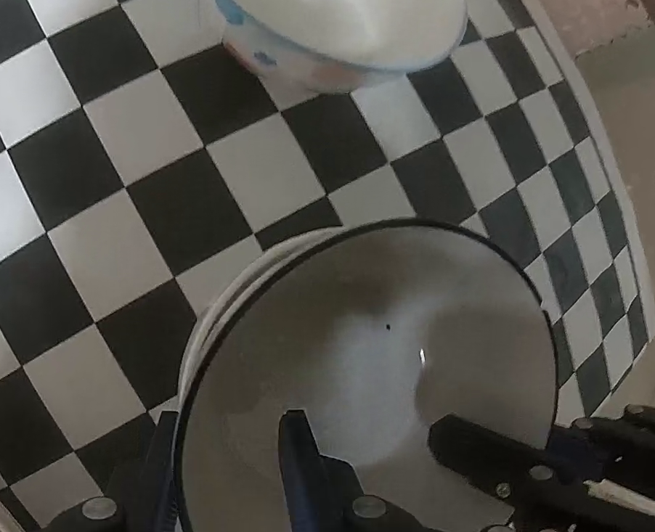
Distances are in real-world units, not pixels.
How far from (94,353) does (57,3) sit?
0.167m

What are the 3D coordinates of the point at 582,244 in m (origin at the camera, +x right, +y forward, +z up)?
(0.172, 0.263, 0.017)

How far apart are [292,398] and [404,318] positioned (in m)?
0.048

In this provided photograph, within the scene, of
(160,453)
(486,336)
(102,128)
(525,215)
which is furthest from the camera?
(525,215)

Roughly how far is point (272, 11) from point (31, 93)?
119mm

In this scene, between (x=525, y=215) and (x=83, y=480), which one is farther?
(x=525, y=215)

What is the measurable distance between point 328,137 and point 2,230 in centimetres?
14.8

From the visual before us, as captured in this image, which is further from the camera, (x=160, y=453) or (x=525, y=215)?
(x=525, y=215)

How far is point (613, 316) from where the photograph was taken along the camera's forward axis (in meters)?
0.275

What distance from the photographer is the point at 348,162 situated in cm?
20.3

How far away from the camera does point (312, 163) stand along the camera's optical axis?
196 mm

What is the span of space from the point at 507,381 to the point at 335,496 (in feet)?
0.264

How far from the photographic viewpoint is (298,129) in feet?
0.639

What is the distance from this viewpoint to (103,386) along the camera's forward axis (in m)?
0.158

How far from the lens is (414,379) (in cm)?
15.2

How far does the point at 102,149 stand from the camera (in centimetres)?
16.3

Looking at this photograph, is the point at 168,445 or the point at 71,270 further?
the point at 71,270

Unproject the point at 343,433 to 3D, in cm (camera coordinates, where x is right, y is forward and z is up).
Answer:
(0.8, 15.5, -6.0)

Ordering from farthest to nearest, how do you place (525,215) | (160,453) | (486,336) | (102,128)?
(525,215) → (102,128) → (486,336) → (160,453)

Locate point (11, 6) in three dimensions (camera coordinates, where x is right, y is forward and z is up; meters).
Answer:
(-0.140, 0.147, 0.132)

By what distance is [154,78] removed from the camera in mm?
172

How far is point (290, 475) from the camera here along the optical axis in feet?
0.300

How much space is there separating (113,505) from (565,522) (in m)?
0.100
